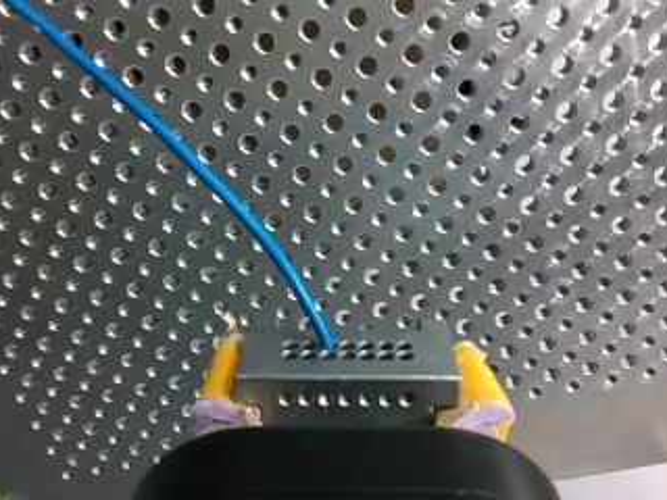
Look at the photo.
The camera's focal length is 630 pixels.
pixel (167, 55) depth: 10.8 inches
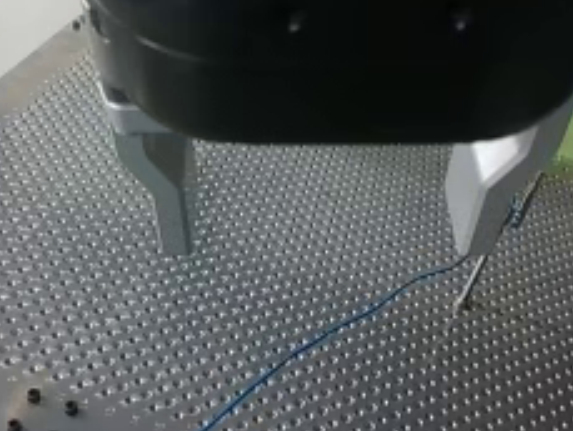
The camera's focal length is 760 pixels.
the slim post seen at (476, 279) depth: 30.5 inches
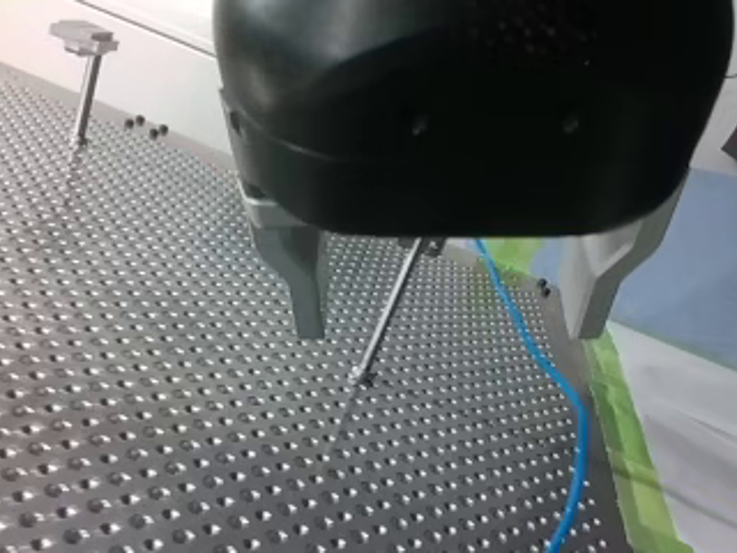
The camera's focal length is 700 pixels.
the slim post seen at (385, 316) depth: 19.0 inches
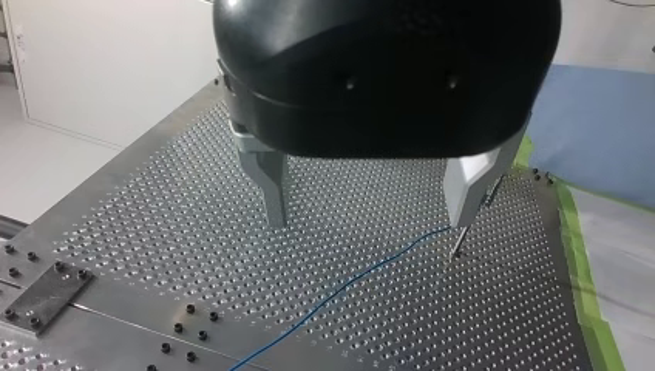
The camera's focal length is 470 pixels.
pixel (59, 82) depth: 72.8 inches
